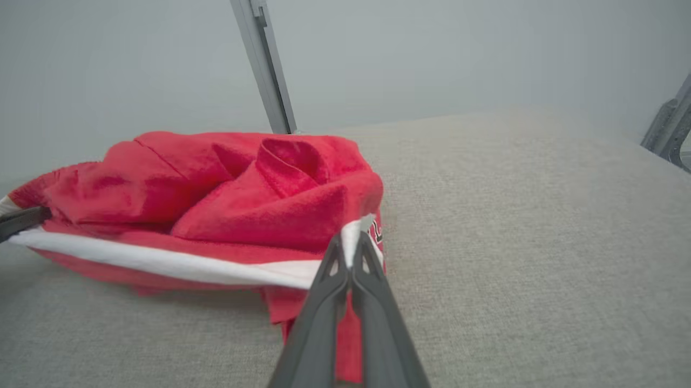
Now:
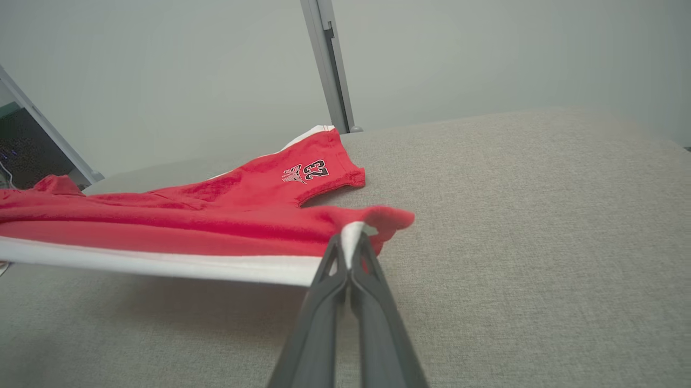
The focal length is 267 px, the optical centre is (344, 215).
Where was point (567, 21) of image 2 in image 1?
[516, 22]
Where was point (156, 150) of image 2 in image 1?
[55, 154]
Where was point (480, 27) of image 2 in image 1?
[428, 23]
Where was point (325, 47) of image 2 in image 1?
[256, 36]
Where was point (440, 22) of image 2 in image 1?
[386, 15]
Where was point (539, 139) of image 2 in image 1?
[497, 142]
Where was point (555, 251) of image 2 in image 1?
[538, 304]
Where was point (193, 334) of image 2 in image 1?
out of view
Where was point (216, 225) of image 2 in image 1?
moved
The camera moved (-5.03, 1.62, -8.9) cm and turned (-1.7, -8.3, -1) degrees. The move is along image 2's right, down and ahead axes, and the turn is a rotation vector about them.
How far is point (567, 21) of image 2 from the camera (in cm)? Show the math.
Same point in image 1: (516, 22)
Lens distortion: too large to triangulate
Depth ~ 55.8 cm
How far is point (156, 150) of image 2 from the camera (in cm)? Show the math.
Same point in image 1: (55, 154)
Lens distortion: too large to triangulate
Depth ~ 92.7 cm
